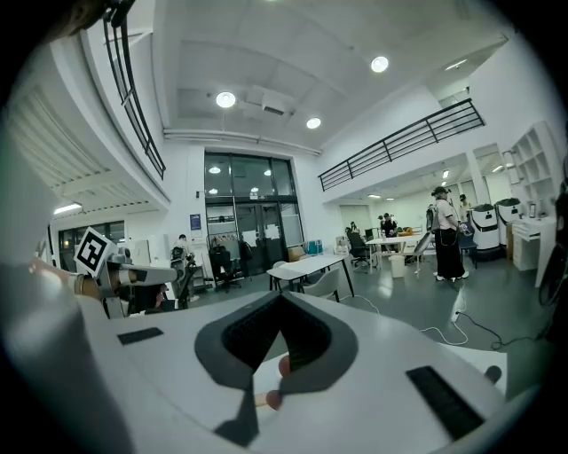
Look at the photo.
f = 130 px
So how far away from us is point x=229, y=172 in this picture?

4.53 m

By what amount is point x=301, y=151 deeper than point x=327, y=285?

4.29 m

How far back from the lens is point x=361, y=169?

4.16 m

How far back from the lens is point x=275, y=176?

5.42 m

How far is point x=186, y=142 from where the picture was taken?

3.59 m

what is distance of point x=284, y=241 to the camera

5.05 m

